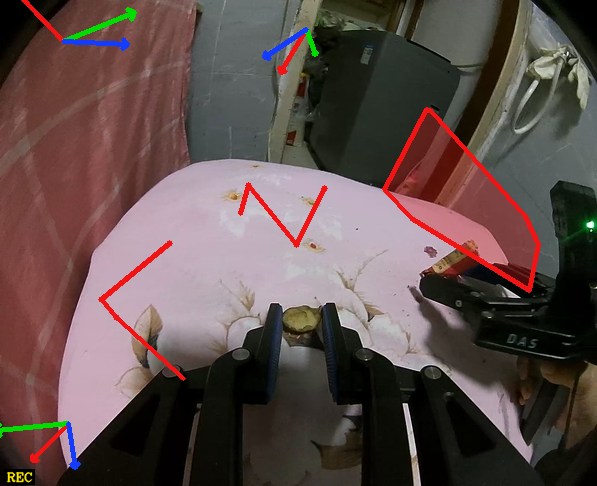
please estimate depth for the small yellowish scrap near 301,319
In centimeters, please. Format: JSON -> {"value_cm": 12.1}
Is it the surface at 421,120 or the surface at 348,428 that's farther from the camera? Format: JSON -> {"value": "surface at 421,120"}
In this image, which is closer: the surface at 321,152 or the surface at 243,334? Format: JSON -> {"value": "surface at 243,334"}
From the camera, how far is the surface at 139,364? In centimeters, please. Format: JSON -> {"value_cm": 8.4}
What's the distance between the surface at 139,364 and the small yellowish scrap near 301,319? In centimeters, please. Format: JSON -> {"value_cm": 9.2}
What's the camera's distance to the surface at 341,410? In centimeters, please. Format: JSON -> {"value_cm": 9.3}
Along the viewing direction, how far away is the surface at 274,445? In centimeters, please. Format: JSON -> {"value_cm": 7.6}
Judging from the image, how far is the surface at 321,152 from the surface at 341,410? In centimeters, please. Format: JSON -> {"value_cm": 128.7}
